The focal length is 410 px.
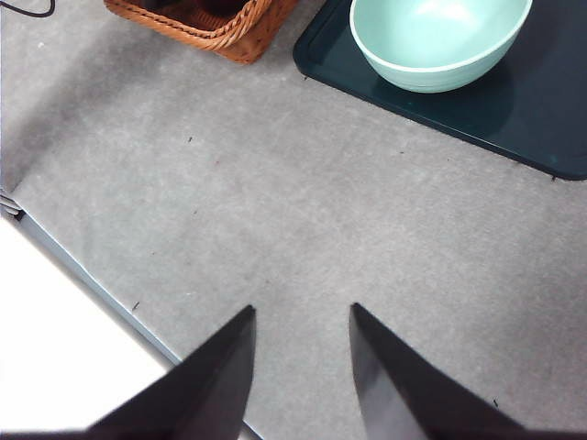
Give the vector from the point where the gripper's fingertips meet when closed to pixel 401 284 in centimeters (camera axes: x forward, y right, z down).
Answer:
(16.2, 6.8, 1.6)

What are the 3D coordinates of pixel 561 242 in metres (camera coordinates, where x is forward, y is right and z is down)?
(0.264, 0.165, 0.015)

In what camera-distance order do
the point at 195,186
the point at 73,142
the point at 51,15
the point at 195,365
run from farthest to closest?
the point at 51,15
the point at 73,142
the point at 195,186
the point at 195,365

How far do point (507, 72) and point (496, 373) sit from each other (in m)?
0.22

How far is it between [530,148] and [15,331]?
45.3 centimetres

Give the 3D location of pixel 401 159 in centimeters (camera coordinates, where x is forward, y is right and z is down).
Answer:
(31.7, 7.7, -4.5)

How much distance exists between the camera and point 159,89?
1.403ft

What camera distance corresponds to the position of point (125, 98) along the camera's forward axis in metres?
0.44

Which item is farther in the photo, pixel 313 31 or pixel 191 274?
pixel 313 31

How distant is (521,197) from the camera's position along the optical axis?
28.1 centimetres

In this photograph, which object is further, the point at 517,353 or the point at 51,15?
the point at 51,15

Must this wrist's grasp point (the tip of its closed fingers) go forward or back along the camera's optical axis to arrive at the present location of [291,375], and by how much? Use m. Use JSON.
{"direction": "forward", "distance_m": 0.164}

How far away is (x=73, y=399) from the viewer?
0.33 metres

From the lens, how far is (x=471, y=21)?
33.0cm

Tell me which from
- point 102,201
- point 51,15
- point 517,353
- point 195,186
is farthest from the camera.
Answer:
point 51,15

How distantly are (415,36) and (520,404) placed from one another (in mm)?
282

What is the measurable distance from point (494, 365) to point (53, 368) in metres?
0.34

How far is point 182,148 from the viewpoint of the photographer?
0.39 m

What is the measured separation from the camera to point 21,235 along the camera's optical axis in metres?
0.42

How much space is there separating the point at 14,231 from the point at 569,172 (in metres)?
0.49

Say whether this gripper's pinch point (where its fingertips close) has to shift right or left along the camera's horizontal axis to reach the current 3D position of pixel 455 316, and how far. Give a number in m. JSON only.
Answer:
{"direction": "right", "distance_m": 0.099}

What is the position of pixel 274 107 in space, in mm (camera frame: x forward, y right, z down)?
(373, -23, -100)

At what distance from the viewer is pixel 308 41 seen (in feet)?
1.26

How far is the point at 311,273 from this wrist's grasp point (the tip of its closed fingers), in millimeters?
185

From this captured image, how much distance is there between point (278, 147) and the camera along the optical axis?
14.01 inches

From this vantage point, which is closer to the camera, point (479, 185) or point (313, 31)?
point (479, 185)

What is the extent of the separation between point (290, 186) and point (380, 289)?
11.1 centimetres
